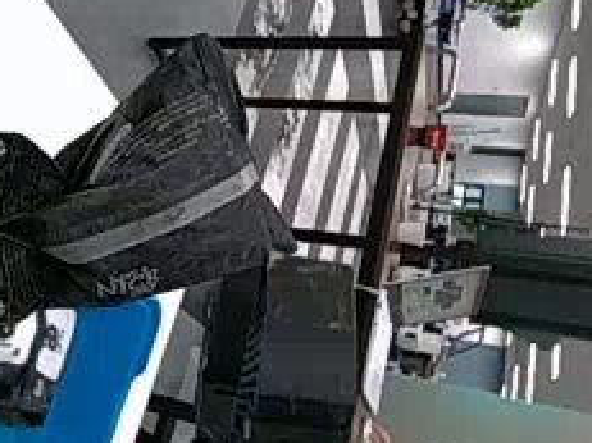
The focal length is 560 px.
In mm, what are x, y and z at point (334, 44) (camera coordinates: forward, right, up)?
(1754, 115, 552)

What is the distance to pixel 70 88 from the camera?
0.52 m

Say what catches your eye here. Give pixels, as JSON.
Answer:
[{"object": "black packet", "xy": [172, 198]}]

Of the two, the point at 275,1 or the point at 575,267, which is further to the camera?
the point at 275,1

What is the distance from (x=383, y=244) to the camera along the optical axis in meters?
1.37

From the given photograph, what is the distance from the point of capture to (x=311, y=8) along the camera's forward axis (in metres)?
3.72

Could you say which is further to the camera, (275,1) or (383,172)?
(275,1)

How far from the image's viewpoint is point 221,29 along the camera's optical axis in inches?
98.27

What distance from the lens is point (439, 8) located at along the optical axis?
25.213 ft

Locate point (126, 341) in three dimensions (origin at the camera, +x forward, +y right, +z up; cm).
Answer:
(56.0, -17.6, -12.5)

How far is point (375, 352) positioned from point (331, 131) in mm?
3522

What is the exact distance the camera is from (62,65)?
504mm

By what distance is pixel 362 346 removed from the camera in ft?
4.09

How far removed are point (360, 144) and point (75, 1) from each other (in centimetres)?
449.0

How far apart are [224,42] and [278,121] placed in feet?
5.01

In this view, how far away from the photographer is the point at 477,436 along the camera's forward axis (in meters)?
2.25

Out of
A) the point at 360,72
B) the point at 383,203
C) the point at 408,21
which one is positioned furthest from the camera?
the point at 408,21

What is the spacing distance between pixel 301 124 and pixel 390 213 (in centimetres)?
251.6
